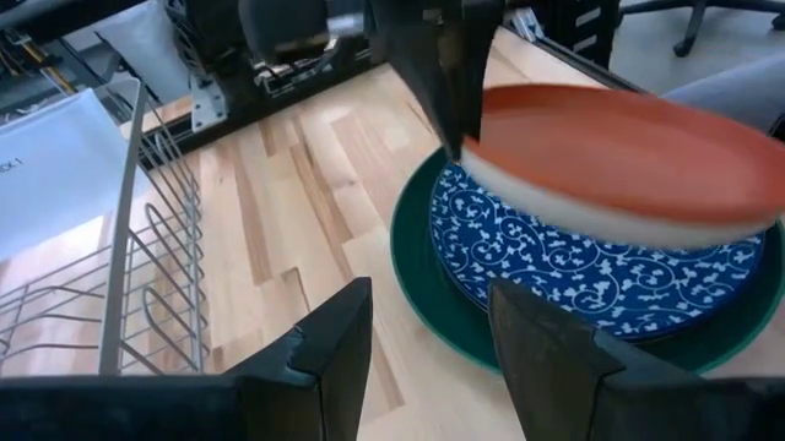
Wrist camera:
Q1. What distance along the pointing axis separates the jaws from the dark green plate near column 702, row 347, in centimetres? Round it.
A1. In the gripper's forward direction, the gap from the tips to the dark green plate near column 702, row 347 measures 8 cm.

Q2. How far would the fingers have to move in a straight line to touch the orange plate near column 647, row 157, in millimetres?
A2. The orange plate near column 647, row 157 sits 206 mm from the gripper's fingertips.

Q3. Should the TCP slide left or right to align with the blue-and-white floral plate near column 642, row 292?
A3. Measured against the claw, the blue-and-white floral plate near column 642, row 292 lies right.

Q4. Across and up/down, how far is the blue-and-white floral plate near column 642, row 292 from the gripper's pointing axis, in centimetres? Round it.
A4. Aligning the claw with the blue-and-white floral plate near column 642, row 292 in the gripper frame takes 13 cm to the right and 6 cm down.

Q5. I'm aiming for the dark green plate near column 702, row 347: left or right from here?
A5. Measured against the claw, the dark green plate near column 702, row 347 lies right.

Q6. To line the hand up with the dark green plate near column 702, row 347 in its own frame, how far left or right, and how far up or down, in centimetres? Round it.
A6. To center the dark green plate near column 702, row 347 on the tool axis, the gripper moves 15 cm to the right and 8 cm down.

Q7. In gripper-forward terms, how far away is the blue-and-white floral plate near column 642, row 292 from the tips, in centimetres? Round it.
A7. The axial distance from the jaws to the blue-and-white floral plate near column 642, row 292 is 11 cm.

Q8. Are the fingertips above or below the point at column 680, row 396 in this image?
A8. The fingertips appear above the point at column 680, row 396 in the image.

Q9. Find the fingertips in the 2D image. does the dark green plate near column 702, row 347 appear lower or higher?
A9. The dark green plate near column 702, row 347 is lower in the 2D image.

